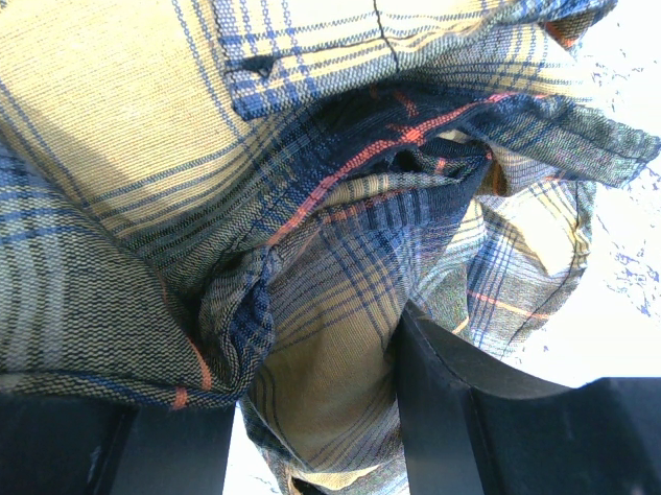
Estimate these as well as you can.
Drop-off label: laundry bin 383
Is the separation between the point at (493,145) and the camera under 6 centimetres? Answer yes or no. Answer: No.
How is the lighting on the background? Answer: It is very bright, so the background looks washed out to white.
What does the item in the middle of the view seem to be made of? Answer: It seems to be made of woven cloth.
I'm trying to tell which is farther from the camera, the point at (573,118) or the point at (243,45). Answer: The point at (573,118) is the farther one.
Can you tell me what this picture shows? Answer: A crumpled piece of plaid fabric in yellow, navy and orange-red is bunched up by dark gripper fingers over a bright white surface.
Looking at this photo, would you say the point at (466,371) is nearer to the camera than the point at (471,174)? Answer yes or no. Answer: Yes.
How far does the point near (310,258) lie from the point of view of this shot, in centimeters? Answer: 10.0 centimetres or so.
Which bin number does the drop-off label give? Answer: The label gives bin number 383.
